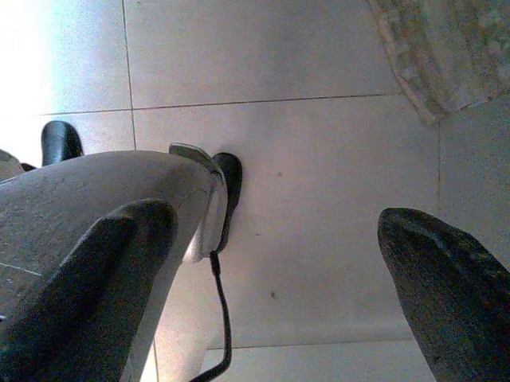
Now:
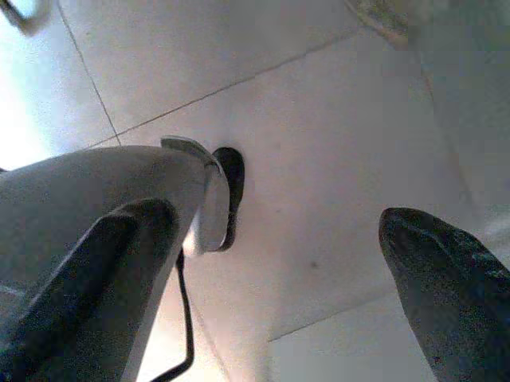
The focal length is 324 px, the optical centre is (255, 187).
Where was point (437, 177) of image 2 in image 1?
hidden
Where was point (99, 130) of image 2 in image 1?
[117, 99]
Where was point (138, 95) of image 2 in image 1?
[166, 78]
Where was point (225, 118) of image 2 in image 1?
[240, 130]
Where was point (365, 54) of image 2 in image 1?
[392, 118]
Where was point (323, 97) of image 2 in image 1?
[339, 143]
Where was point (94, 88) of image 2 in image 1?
[126, 57]
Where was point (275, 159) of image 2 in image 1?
[274, 185]
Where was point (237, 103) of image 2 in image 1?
[256, 120]
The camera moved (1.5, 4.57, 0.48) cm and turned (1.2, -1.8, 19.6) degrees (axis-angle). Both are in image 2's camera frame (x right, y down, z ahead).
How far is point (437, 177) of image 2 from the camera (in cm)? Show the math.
Match in image 1: hidden, so can't triangulate
Depth ≈ 60.8 cm
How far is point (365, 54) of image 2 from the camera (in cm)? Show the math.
Match in image 1: (392, 118)
Lens distortion: small
Corrected for the turn = (392, 118) rotated by (-1.2, 1.8, -19.6) degrees = (373, 80)
Shift in y = 80 - 54 = 26 px
Pixels from centre = 80 - 187 = -107 px
Depth = (focal length * move down - pixels from centre * move ahead) / shift = (324 * 4.57 - (-107) * 0.48) / 26 = (1480.68 - (-51.36)) / 26 = 1532.04 / 26 = 58.9 cm
